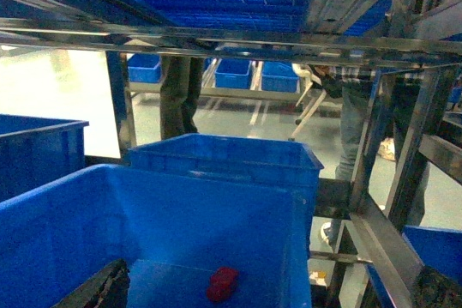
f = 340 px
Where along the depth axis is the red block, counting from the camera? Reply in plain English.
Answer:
It's 0.495 m away.
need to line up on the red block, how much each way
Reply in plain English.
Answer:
Go 0.037 m left and 0.287 m down.
